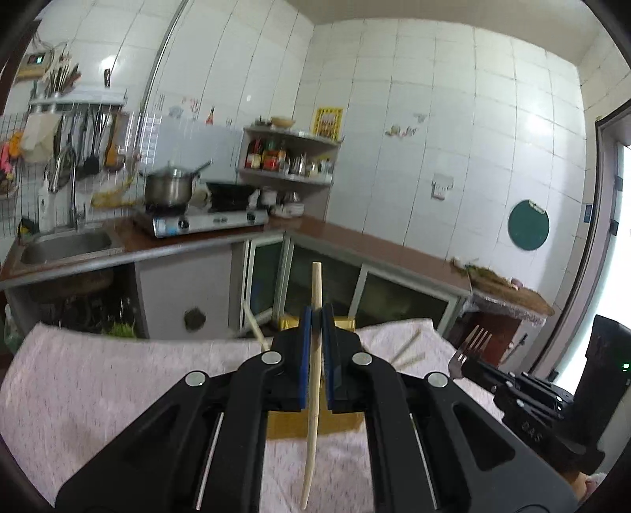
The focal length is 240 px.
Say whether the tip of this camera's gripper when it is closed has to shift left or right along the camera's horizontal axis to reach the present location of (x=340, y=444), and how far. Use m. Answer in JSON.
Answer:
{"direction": "right", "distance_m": 0.036}

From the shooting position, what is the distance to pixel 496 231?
1.29 meters

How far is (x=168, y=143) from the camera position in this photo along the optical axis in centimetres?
113.3

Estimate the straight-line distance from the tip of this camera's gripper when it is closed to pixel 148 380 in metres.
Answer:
0.36

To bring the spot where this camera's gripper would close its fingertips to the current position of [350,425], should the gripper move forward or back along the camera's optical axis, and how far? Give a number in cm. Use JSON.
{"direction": "forward", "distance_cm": 16.1}

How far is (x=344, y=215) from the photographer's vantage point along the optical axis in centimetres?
185.8

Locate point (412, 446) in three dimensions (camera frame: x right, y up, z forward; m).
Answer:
(0.023, -0.047, 0.041)

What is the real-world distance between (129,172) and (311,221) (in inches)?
51.45

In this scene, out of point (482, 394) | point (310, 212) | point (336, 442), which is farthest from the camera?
point (310, 212)

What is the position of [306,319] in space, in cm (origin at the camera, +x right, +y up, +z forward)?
(-0.4, -3.1, 10.7)

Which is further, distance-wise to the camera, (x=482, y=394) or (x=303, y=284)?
(x=303, y=284)

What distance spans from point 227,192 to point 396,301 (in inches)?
42.19

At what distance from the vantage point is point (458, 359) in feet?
0.56

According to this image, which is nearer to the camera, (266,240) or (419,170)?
(266,240)

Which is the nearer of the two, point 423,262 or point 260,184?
point 423,262

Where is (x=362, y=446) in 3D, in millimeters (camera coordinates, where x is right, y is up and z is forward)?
(70, -287, 271)

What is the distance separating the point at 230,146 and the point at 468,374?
70.21 inches

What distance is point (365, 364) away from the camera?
0.07 metres

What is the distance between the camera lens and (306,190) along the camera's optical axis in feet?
6.52

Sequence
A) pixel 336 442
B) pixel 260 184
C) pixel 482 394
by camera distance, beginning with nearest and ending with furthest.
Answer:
pixel 336 442 < pixel 482 394 < pixel 260 184

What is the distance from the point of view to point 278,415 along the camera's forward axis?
0.25 m

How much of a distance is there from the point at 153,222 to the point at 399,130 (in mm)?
1618

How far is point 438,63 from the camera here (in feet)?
4.03

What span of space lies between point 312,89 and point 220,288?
1772 millimetres

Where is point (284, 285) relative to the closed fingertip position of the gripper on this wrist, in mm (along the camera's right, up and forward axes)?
(-194, -179, 1411)

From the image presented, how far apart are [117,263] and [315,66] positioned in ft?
7.02

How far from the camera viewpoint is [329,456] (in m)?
0.25
